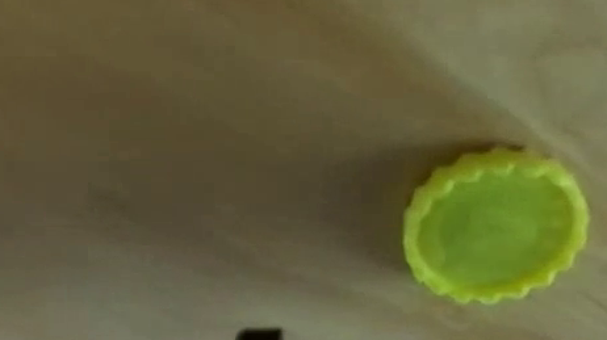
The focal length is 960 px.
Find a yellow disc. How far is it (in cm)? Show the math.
Position in the image: (497, 225)
Edge pixels: (402, 245), (587, 205)
Size in pixels = sqrt((587 - 402)^2 + (245 - 205)^2) = 189 px
Real size: about 3.2 cm
Depth = focal length * real size / size in pixels = 960 * 3.2 / 189 = 16.3 cm
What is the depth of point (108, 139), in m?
0.153
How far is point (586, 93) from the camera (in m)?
0.155
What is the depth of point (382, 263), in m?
0.177
